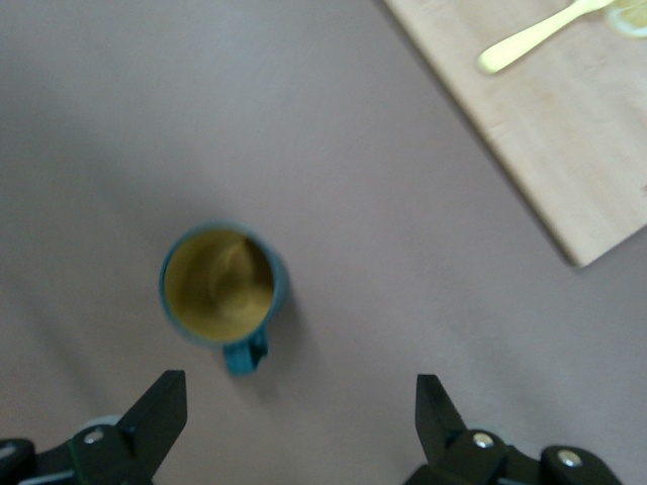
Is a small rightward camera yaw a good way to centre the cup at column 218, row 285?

no

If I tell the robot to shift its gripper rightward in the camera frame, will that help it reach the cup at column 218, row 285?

no

